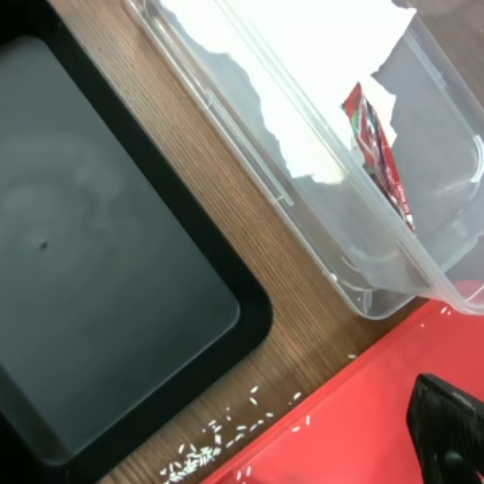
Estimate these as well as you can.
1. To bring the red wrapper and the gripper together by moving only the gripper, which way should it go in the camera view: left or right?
Right
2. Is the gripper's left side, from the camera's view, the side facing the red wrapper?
No
